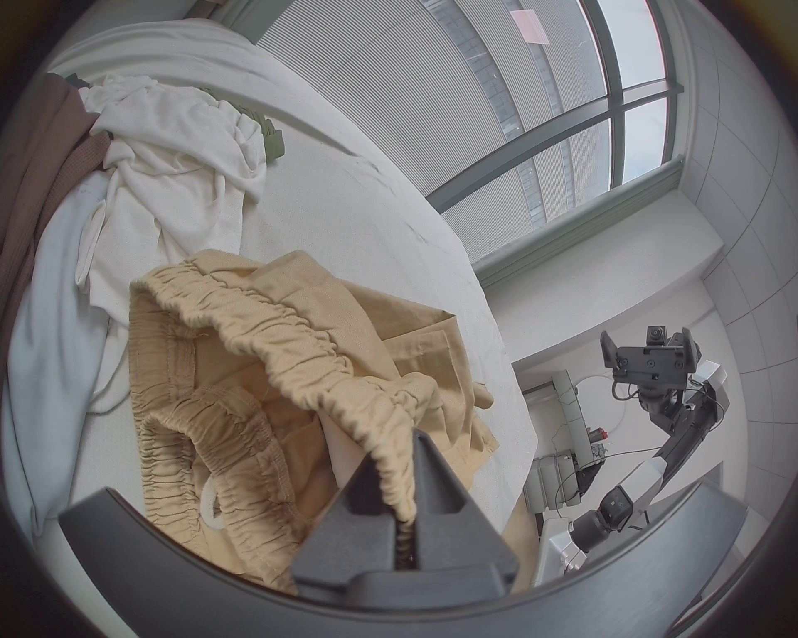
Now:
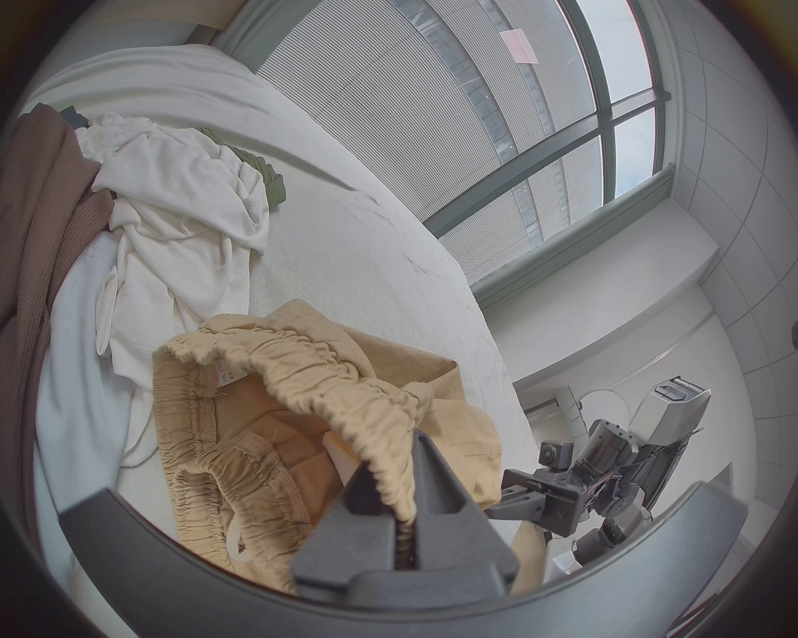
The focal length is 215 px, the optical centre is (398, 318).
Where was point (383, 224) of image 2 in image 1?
[384, 191]
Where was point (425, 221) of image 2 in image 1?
[428, 195]
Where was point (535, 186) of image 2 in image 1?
[541, 168]
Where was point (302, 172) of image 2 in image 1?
[301, 134]
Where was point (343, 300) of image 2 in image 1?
[342, 256]
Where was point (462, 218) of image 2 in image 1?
[465, 194]
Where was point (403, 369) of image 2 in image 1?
[401, 325]
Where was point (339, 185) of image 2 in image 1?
[340, 149]
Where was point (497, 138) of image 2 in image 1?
[504, 118]
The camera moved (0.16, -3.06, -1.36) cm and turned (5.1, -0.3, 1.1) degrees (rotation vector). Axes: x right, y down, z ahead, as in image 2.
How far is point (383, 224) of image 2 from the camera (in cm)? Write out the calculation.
In image 1: (384, 191)
Lens distortion: too large to triangulate
Depth ~ 59.2 cm
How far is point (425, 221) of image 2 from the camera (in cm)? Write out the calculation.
In image 1: (428, 195)
Lens distortion: too large to triangulate
Depth ~ 145.7 cm
